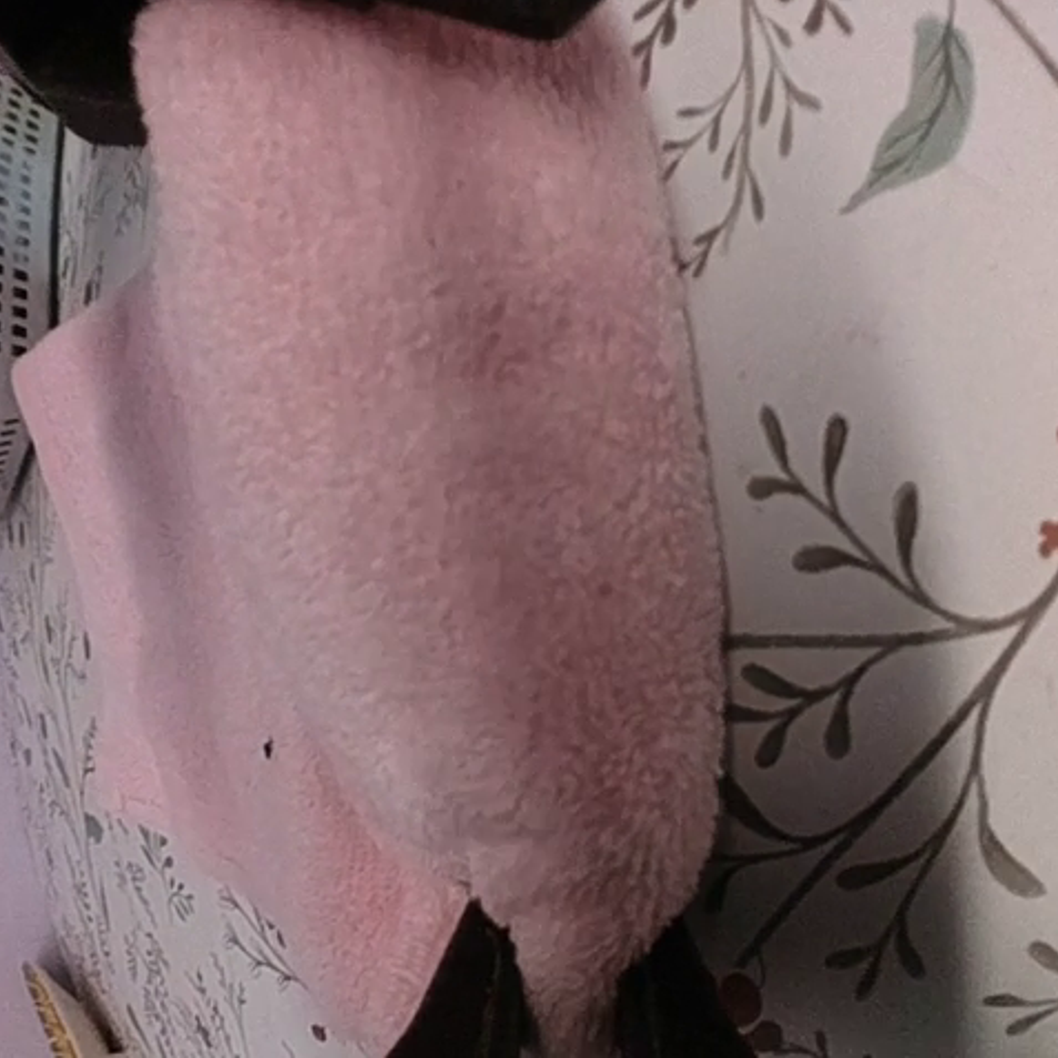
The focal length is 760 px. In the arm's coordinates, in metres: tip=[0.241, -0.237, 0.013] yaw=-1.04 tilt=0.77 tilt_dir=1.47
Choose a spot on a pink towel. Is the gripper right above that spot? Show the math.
Pink towel: at (371, 460)
Where the gripper would land: (622, 866)
Offset right in the image ~ -0.007 m
Offset up in the image ~ 0.057 m
Image right, in the arm's axes = (cos(yaw), sin(yaw)) = (cos(-1.04), sin(-1.04)) = (0.506, -0.862)
Image up, in the arm's axes = (-sin(yaw), cos(yaw)) = (0.862, 0.506)
Move = offset right * image right + offset up * image up = -0.007 * (0.506, -0.862) + 0.057 * (0.862, 0.506) = (0.046, 0.035) m
New position = tip + move = (0.241, -0.237) + (0.046, 0.035) = (0.287, -0.202) m
Length of the move = sqrt(0.046**2 + 0.035**2) = 0.058 m
Lined up (within 0.02 m)? 0.058 >= 0.02, so no
